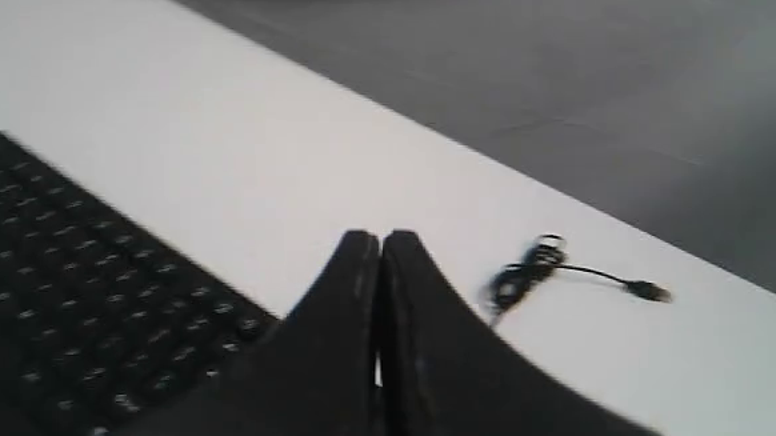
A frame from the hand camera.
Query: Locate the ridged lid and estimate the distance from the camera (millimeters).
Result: No ridged lid in view, so I can't say.
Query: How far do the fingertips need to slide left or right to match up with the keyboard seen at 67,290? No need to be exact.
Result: 170 millimetres to the left
